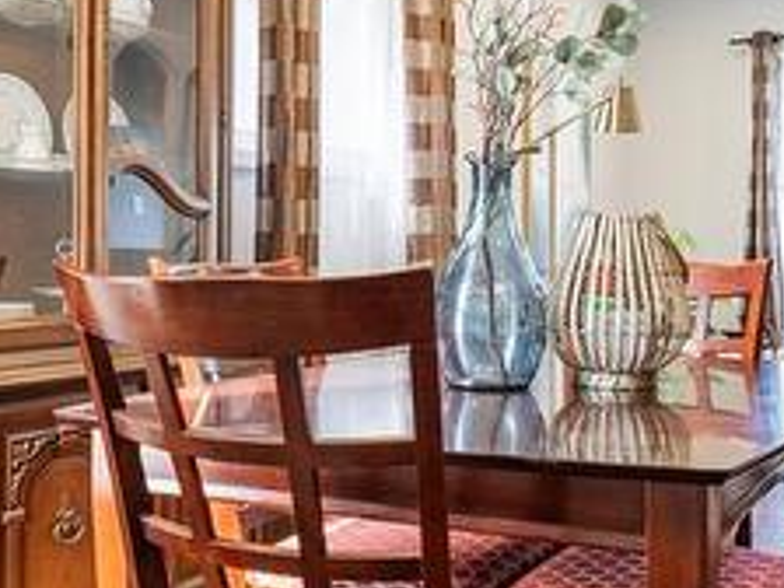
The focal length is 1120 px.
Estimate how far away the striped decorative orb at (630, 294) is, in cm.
177.9
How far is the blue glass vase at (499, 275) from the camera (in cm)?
184.3
